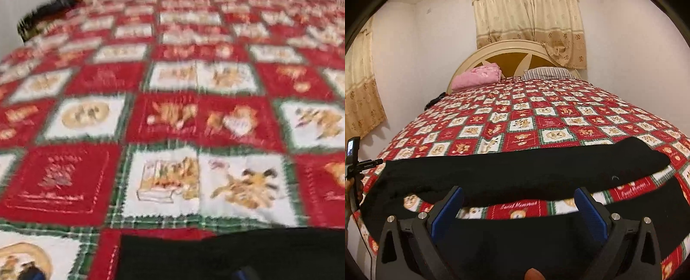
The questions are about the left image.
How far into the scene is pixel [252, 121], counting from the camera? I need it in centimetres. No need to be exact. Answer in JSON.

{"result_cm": 28}

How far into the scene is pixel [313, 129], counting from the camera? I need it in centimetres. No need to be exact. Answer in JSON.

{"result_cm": 27}

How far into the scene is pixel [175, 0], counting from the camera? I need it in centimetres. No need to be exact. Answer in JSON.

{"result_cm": 86}

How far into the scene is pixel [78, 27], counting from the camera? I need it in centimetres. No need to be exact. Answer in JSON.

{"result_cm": 67}

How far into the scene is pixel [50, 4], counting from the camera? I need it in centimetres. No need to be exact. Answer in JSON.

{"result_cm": 129}

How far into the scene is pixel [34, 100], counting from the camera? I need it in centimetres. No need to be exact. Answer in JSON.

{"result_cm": 35}

